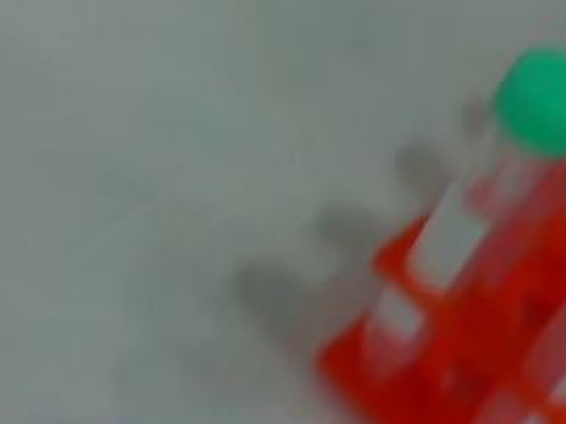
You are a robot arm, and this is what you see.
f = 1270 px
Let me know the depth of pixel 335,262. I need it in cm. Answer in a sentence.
Seen from the camera, pixel 335,262 lies at a depth of 35.8 centimeters.

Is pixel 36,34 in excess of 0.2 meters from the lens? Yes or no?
Yes

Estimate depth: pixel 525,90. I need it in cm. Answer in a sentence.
In this image, the depth of pixel 525,90 is roughly 24.5 centimeters.

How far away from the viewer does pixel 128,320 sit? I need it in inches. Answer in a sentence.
Pixel 128,320 sits 12.8 inches from the camera.

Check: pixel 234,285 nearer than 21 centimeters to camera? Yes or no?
No

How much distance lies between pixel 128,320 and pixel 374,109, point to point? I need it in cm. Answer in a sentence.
Pixel 128,320 and pixel 374,109 are 11.8 centimeters apart.

